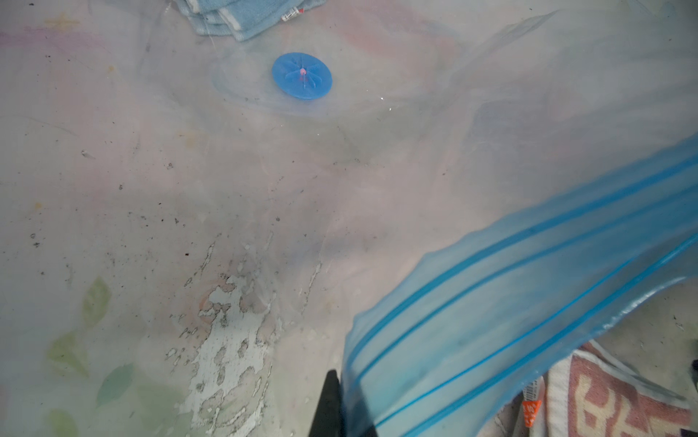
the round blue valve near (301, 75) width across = 5.4cm
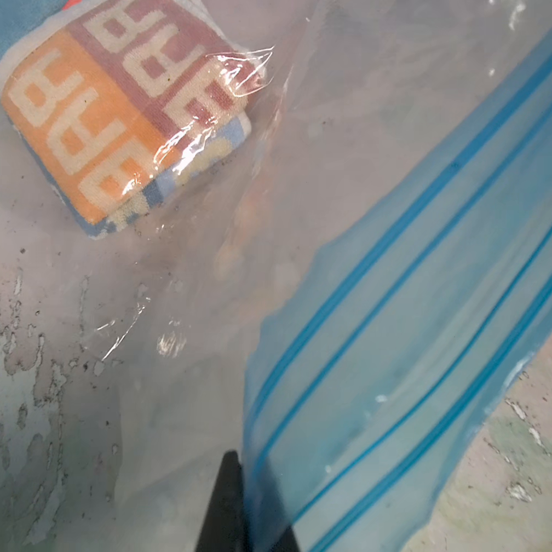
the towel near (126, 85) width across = 11.4cm
